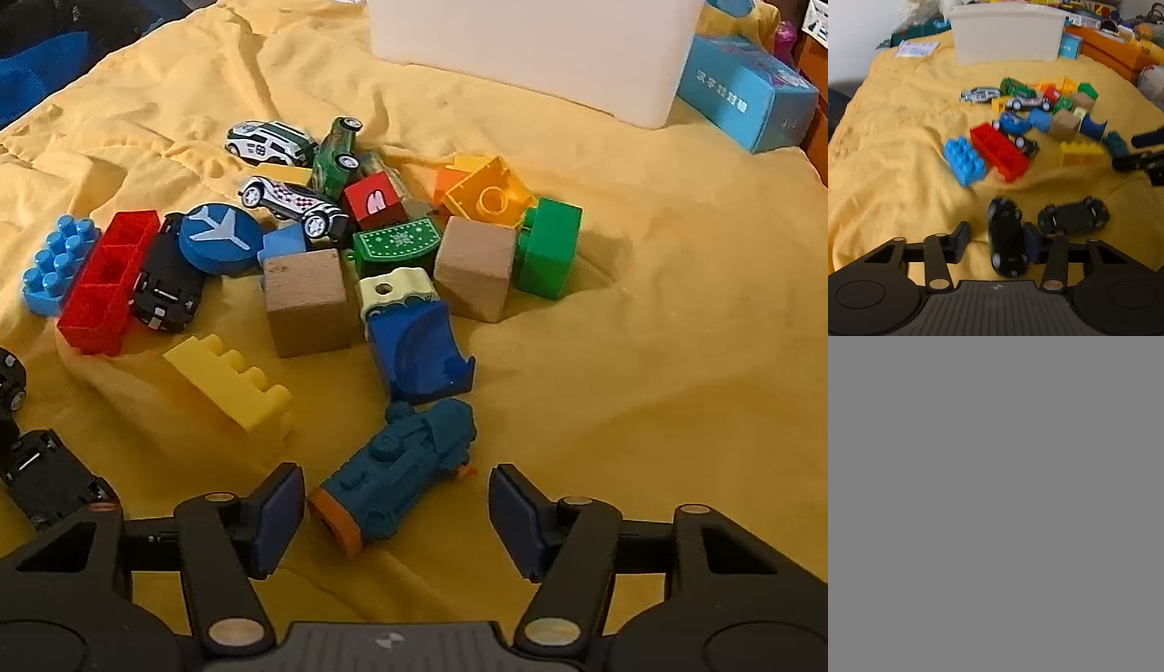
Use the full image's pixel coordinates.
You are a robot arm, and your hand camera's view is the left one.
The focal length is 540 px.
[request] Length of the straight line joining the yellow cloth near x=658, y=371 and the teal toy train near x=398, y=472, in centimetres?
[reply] 11.5 centimetres
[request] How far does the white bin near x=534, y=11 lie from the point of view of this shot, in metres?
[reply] 0.306 metres
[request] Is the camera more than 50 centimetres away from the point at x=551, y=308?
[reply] no
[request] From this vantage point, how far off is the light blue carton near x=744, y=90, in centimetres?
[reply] 32.5 centimetres
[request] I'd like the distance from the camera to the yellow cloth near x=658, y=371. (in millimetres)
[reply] 200 millimetres
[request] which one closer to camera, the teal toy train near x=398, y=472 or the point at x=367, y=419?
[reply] the teal toy train near x=398, y=472
